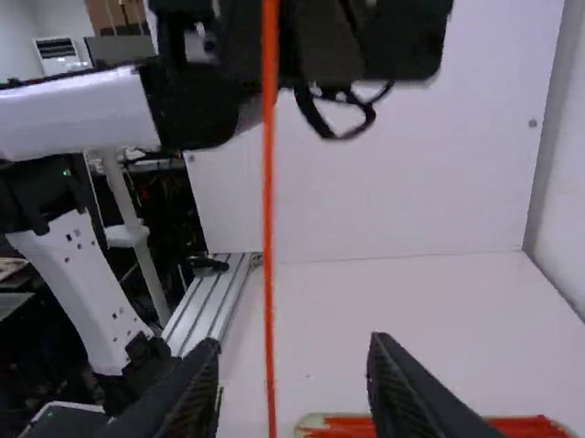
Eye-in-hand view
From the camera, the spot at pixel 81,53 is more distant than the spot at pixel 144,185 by 275.9 centimetres.
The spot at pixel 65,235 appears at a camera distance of 35.9 centimetres.
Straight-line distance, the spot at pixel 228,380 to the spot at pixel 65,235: 39.2 centimetres.
